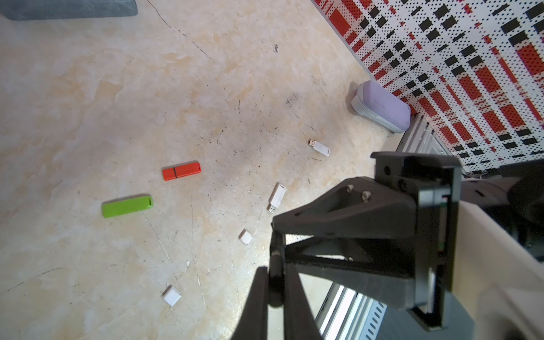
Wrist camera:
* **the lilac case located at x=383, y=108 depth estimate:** 48cm
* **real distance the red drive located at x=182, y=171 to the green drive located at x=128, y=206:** 8cm
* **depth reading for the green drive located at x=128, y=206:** 27cm
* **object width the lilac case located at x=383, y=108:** 8cm
